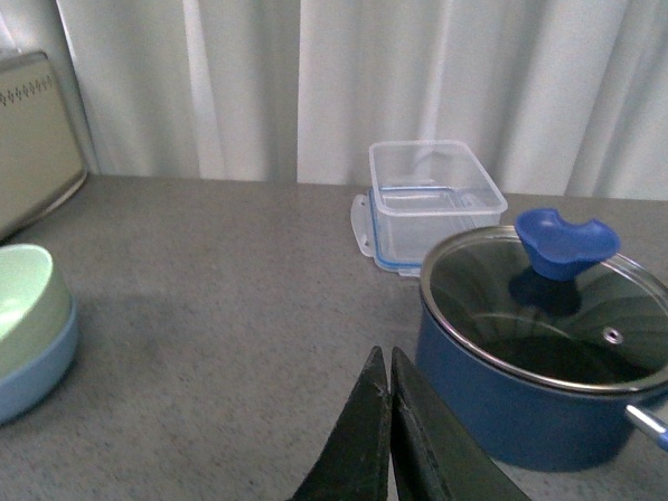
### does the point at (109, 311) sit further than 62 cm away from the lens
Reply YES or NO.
NO

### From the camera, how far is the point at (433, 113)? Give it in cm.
roughly 59.2 cm

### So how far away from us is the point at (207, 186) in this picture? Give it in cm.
roughly 65.9 cm

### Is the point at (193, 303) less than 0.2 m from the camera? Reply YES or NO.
NO

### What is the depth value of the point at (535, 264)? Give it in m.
roughly 0.272 m

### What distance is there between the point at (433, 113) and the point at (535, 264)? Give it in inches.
roughly 14.7 in

